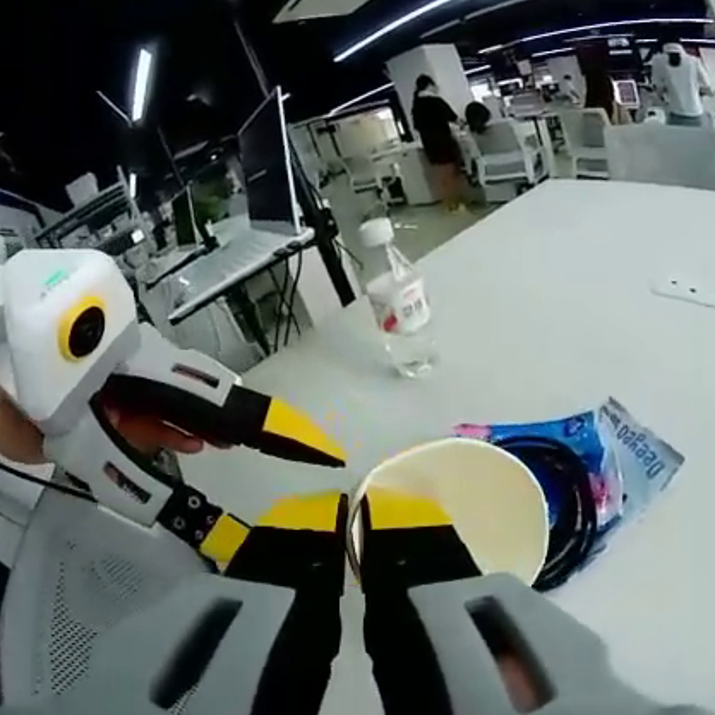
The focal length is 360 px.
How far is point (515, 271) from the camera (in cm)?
52.5
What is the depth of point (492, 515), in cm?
10.3
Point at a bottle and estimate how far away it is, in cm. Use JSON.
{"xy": [396, 287], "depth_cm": 34.5}
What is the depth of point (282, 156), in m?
0.514
